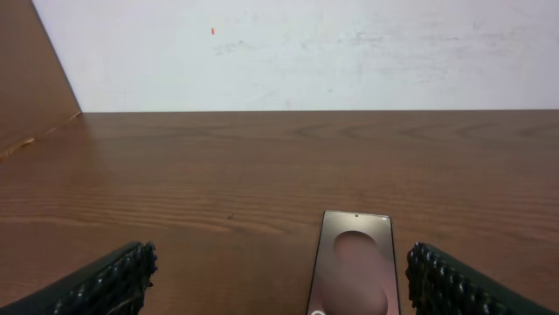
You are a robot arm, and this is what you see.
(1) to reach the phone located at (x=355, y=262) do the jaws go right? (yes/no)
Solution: Yes.
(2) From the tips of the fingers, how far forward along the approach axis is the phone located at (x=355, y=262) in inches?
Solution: 5 inches.
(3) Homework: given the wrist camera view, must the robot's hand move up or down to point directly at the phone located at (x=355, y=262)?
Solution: Down.
